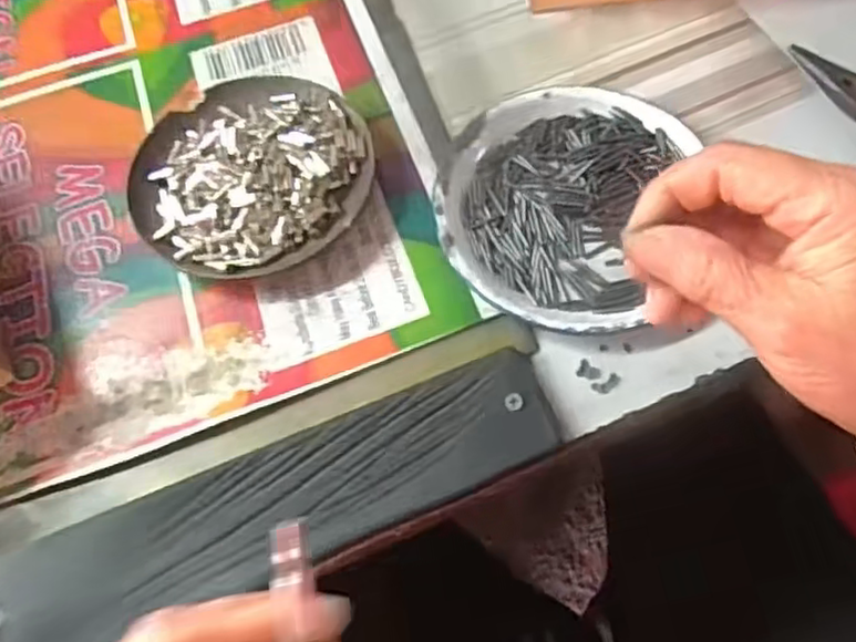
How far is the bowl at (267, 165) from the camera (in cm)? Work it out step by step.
Endpoints: (128, 177), (374, 177)
True span: about 12.0 cm
Span in pixels = 374 - 128 = 246 px
Focal length: about 740 px
Depth = focal length * true span / span in pixels = 740 * 12.0 / 246 = 36.1 cm
